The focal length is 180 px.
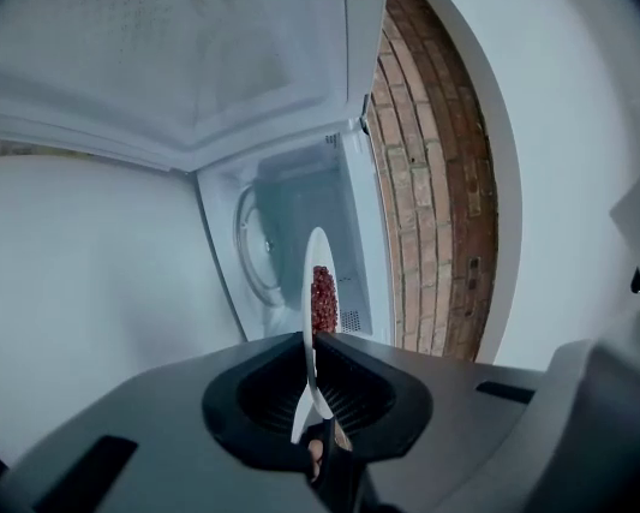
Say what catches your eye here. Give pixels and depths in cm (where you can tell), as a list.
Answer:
- round turntable (252,245): 29.9 cm
- plate (318,250)

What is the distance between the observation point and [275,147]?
197 millimetres

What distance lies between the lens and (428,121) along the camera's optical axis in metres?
0.397

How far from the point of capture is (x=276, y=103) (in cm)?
12.4

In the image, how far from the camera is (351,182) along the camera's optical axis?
20.3 centimetres

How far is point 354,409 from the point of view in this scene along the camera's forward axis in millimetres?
74

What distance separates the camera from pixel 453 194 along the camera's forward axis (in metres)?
0.451

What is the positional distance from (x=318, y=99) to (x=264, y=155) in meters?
0.106

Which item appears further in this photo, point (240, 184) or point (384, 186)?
point (384, 186)

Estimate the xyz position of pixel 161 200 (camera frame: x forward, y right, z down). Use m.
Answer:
(0.169, -0.191, -0.066)

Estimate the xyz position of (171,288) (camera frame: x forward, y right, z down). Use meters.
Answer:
(0.175, -0.173, 0.041)

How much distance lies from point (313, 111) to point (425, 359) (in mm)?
207

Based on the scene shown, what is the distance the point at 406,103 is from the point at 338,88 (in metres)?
0.455

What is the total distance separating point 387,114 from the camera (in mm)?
404

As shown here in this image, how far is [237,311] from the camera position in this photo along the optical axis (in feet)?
0.874

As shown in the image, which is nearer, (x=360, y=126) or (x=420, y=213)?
(x=360, y=126)

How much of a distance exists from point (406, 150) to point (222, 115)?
18.92 inches
